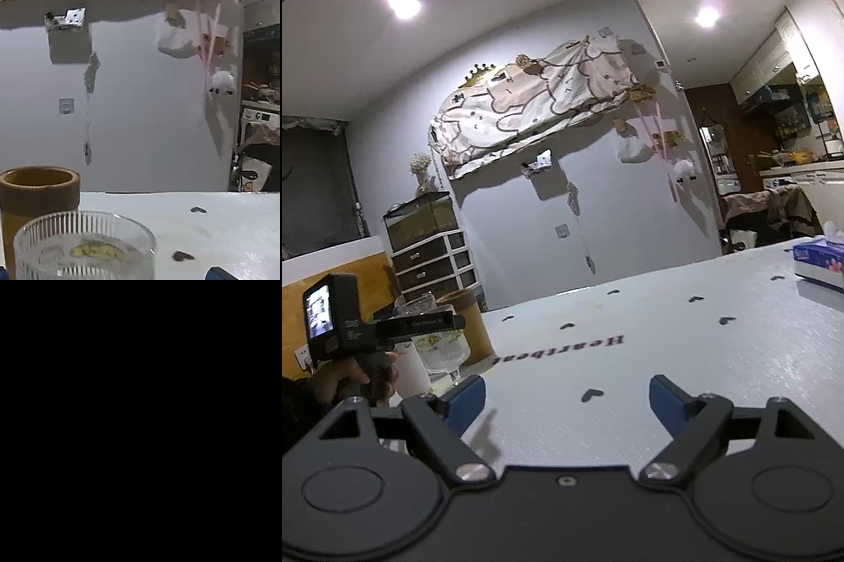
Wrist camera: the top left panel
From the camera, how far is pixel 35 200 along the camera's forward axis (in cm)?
24.9

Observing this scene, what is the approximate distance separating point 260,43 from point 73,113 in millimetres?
2721

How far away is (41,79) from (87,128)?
25.1cm

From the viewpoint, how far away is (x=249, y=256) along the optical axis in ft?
1.30

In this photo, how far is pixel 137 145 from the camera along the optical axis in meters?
1.24

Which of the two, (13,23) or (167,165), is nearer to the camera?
(13,23)

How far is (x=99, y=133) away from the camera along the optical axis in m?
1.21

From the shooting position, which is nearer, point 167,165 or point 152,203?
point 152,203

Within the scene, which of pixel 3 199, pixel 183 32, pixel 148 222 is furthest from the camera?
pixel 183 32

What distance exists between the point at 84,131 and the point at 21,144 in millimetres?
244

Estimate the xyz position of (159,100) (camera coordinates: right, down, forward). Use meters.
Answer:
(0.073, -0.151, 1.228)

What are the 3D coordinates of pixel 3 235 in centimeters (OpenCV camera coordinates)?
(-12.1, 8.3, 26.4)

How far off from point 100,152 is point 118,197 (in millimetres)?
635

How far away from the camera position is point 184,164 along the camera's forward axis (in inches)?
50.46

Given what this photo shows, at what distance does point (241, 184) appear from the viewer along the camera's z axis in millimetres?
1334

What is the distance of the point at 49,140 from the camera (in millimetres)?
1182

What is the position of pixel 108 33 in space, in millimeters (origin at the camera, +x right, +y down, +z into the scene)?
(-108, -394, 1159)

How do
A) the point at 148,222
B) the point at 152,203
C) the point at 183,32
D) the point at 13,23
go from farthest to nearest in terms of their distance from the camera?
the point at 183,32 → the point at 13,23 → the point at 152,203 → the point at 148,222

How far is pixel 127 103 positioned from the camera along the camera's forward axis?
1214mm

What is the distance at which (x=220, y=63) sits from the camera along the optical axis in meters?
1.24

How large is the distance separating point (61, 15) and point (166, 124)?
0.56 m

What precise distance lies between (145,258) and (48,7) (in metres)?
1.14

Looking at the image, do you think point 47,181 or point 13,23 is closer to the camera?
point 47,181
